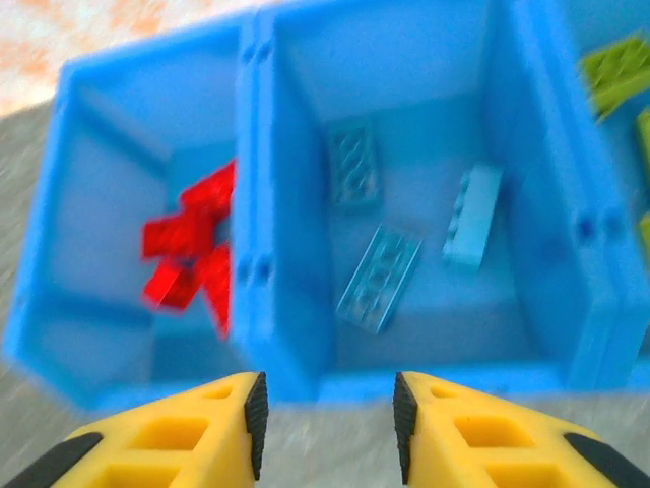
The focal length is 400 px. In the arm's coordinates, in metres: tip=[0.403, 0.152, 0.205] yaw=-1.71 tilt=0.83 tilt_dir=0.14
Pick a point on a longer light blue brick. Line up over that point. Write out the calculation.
Longer light blue brick: pixel (468, 234)
Where the gripper would land: (410, 382)
Gap right in the image ≈ 0.045 m
Gap up in the image ≈ 0.088 m
Image right, in the arm's axes = (cos(yaw), sin(yaw)) = (cos(-1.71), sin(-1.71)) = (-0.139, -0.990)
Image up, in the arm's axes = (-sin(yaw), cos(yaw)) = (0.990, -0.139)
Move = gap right · image right + gap up · image up = 0.045 · (-0.139, -0.990) + 0.088 · (0.990, -0.139) = (0.081, -0.057) m
Goal = tip + move = (0.403, 0.152) + (0.081, -0.057) = (0.484, 0.095) m
Distance to move = √(0.081² + (-0.057)²) = 0.099 m
Lined up to begin with (within 0.02 m)? 0.099 ≥ 0.02, so no
